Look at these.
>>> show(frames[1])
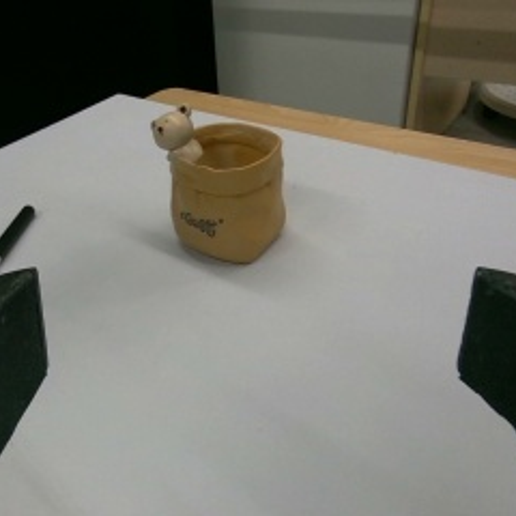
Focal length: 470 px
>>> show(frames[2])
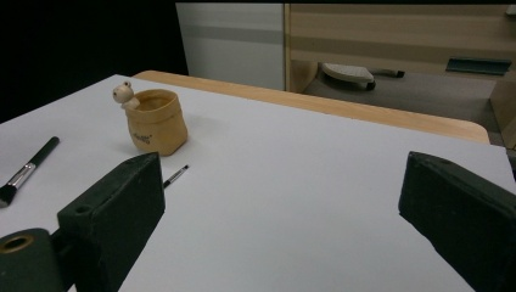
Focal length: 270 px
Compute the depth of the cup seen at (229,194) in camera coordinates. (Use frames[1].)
Approx. 29.8 centimeters
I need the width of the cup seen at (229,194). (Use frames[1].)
Approx. 7.5 centimeters
